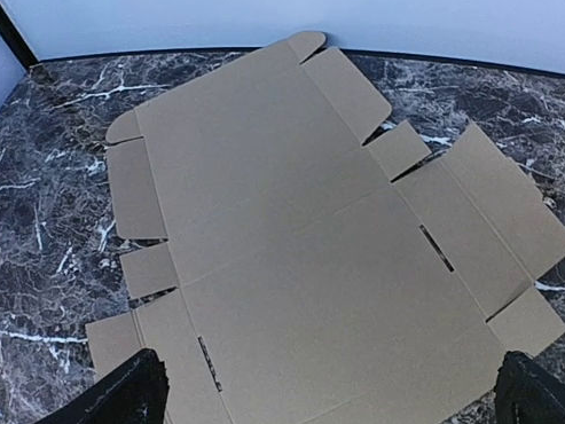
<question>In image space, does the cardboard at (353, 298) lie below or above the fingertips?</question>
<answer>above</answer>
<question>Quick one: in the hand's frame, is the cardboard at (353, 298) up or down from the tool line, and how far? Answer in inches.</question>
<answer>6.9 in down</answer>
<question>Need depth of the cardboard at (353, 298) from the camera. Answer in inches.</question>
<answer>14.5 in</answer>
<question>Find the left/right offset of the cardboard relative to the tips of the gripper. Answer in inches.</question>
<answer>0.8 in right</answer>
